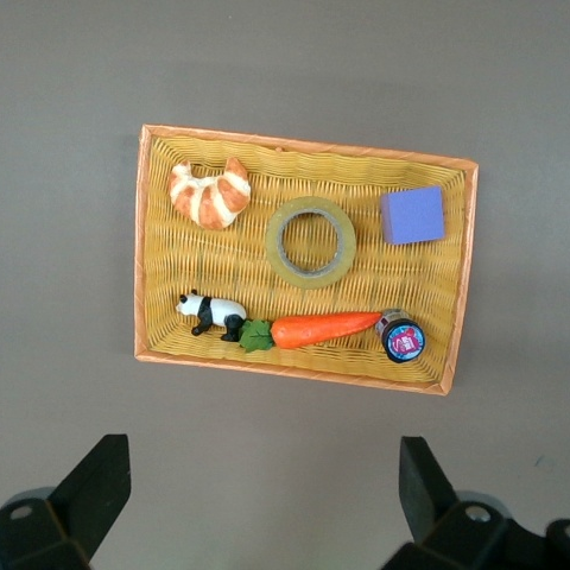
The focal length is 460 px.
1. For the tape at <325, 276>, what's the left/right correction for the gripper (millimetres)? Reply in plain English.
To line the gripper up with the tape at <325, 276>, it needs to move 49 mm right.
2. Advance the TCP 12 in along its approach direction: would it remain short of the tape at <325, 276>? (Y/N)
Y
